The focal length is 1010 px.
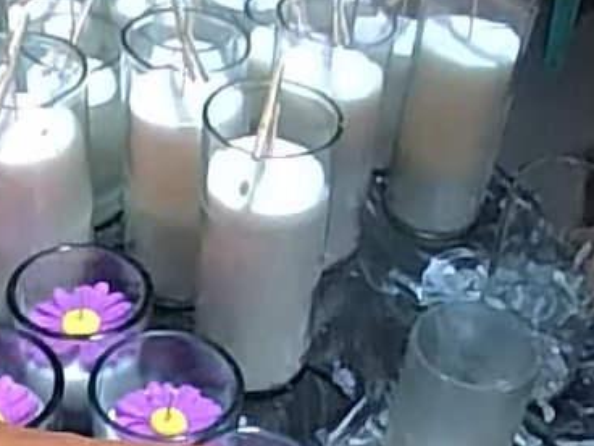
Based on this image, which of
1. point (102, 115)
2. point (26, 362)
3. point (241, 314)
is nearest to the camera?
point (26, 362)

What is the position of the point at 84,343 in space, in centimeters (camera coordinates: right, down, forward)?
(-10.9, 6.2, 51.0)

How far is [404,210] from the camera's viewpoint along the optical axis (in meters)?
0.719

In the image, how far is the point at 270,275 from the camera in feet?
1.778

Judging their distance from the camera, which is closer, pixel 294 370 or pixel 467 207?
pixel 294 370

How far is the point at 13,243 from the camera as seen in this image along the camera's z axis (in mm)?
566

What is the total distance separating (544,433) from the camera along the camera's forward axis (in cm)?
59.0

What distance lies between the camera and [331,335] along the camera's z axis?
2.075 feet

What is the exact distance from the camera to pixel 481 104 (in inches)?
27.01

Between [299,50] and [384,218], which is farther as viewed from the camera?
[384,218]

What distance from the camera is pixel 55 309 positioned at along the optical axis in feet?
1.738

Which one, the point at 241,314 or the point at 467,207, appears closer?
the point at 241,314

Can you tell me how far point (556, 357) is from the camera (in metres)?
0.637

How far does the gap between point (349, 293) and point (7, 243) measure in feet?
0.750

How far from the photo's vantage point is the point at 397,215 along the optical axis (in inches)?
28.28

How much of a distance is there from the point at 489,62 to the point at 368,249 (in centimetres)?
14.8

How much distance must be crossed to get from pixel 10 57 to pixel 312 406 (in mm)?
257

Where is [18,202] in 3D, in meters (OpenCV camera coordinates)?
(-0.151, -0.011, 0.543)

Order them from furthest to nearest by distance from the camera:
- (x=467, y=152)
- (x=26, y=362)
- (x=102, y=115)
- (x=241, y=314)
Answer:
(x=467, y=152) → (x=102, y=115) → (x=241, y=314) → (x=26, y=362)

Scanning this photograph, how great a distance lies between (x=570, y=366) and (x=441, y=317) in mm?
149

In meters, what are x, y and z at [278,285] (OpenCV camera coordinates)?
(-0.010, 0.034, 0.548)

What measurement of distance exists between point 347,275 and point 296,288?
136mm

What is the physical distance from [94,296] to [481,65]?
0.970 ft
